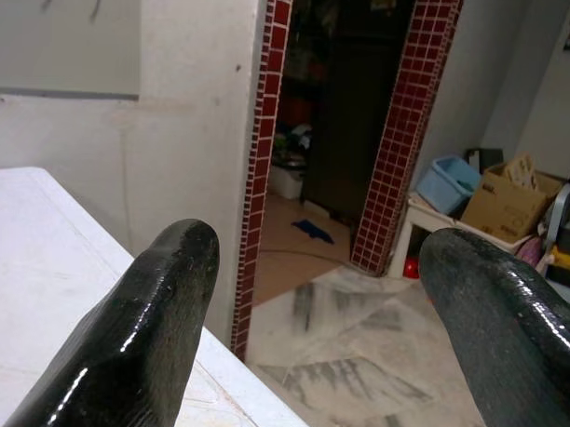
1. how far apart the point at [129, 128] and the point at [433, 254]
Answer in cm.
about 76.5 centimetres
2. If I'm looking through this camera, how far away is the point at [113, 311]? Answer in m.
about 0.062 metres
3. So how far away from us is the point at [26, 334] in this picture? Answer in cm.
about 29.1 centimetres
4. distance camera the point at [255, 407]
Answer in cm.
about 25.3 centimetres
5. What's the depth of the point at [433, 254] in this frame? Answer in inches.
about 3.7 inches
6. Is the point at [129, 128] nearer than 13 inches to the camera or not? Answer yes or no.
no
